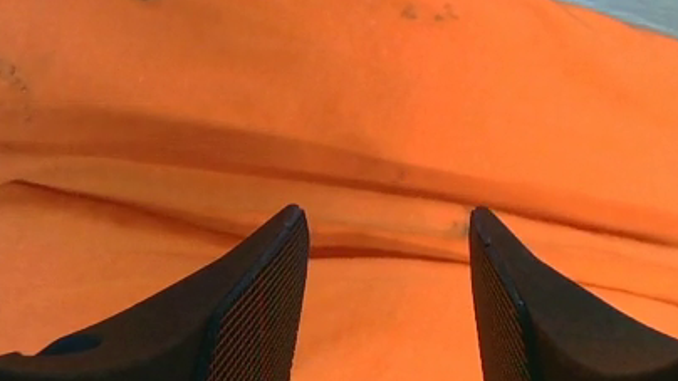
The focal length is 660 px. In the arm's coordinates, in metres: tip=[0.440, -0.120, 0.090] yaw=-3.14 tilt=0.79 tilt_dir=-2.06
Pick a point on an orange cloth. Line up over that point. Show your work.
Orange cloth: pixel (136, 52)
Going straight down, the gripper lands at: (301, 160)
Error right in the picture ≈ -0.046 m
Error up in the picture ≈ 0.035 m
Picture right, in the arm's axes = (cos(yaw), sin(yaw)) = (cos(-3.14), sin(-3.14)) = (-1.000, -0.002)
Picture up, in the arm's axes = (-sin(yaw), cos(yaw)) = (0.002, -1.000)
Move = error right × picture right + error up × picture up = -0.046 × (-1.000, -0.002) + 0.035 × (0.002, -1.000) = (0.046, -0.035) m
Target = tip + move = (0.440, -0.120) + (0.046, -0.035) = (0.486, -0.155) m
Length of the move = √(0.046² + (-0.035)²) = 0.058 m
Lined up to begin with (within 0.02 m)? 0.058 ≥ 0.02, so no
